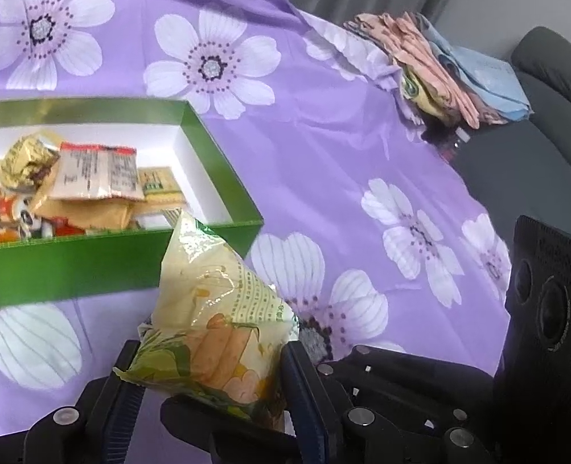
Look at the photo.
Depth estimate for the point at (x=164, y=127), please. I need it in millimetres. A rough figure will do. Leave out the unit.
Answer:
379
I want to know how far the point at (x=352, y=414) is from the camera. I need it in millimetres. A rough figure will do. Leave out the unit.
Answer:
79
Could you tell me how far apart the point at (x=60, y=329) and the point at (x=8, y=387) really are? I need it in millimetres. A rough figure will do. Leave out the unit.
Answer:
59
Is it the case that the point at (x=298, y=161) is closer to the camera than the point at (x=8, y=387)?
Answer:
no
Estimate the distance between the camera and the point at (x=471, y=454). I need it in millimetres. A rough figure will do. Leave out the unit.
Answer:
64
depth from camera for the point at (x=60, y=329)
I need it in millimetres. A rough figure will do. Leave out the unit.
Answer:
204
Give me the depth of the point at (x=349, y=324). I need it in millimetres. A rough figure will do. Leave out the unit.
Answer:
331
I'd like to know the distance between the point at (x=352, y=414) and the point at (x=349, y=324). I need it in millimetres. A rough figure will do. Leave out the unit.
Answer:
259
